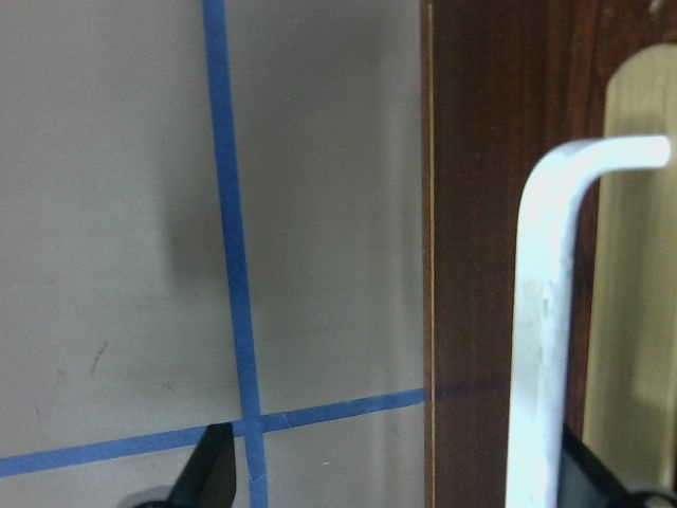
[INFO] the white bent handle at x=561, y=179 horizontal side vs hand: right
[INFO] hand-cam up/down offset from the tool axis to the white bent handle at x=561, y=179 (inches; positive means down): -3.2
